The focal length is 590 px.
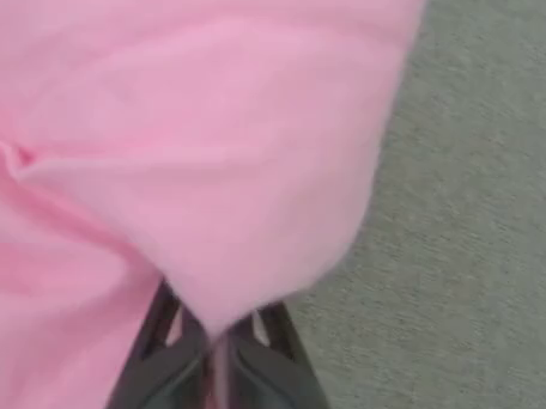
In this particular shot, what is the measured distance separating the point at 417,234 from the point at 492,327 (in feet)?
0.17

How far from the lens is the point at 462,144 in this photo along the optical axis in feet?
0.85

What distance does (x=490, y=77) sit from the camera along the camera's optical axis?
27.3cm

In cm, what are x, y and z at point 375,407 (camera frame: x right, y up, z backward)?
(3.8, -7.6, -22.6)

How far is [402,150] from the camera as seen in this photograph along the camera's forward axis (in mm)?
247

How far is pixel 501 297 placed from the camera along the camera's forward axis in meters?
0.26

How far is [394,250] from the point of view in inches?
9.38

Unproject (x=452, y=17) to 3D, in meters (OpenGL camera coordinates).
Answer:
(0.080, 0.085, -0.271)

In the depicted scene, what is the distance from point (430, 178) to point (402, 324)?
61 mm

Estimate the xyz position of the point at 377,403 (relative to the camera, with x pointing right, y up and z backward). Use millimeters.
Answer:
(39, -75, -227)

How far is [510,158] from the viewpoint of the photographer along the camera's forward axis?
26.9cm

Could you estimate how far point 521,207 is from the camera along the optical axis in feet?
0.88

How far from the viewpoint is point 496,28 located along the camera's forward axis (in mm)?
281

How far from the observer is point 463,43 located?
27.1 centimetres
